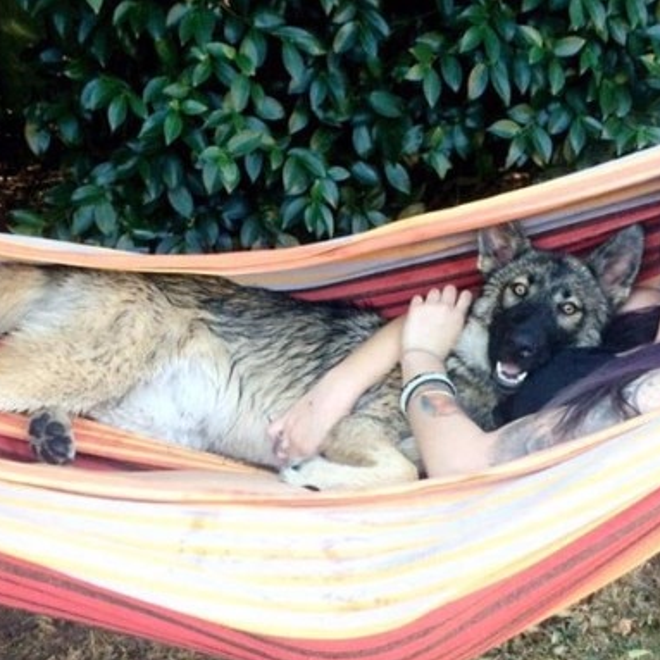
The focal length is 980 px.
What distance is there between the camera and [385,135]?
3467 millimetres

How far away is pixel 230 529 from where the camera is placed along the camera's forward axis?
1.94 metres

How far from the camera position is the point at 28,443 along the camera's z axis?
2585 mm

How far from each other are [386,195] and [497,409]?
4.18 ft

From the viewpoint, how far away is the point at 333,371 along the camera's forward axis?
2837 millimetres

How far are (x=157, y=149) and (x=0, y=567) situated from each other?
182 cm

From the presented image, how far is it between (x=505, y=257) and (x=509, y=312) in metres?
0.17

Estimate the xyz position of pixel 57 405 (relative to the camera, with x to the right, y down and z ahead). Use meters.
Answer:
(-0.72, 0.20, 2.66)

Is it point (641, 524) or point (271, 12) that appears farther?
point (271, 12)

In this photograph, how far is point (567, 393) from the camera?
7.52 ft

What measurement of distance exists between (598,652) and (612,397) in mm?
1101

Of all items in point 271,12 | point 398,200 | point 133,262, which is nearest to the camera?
point 133,262

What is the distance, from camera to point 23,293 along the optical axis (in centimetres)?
278

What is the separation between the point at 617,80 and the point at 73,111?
190 centimetres

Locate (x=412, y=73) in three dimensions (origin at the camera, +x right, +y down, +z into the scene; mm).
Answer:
(273, -840, 3252)

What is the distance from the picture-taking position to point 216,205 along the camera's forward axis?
356cm

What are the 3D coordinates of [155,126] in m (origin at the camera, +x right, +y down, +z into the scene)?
(-0.55, -0.64, 3.20)

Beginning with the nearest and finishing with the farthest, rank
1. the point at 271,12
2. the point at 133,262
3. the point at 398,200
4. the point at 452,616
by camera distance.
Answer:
1. the point at 452,616
2. the point at 133,262
3. the point at 271,12
4. the point at 398,200

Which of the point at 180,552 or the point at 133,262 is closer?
the point at 180,552

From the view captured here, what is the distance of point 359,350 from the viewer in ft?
9.44

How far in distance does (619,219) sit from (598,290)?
221mm

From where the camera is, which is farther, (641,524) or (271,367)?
(271,367)

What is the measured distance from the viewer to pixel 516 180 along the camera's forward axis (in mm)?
4262
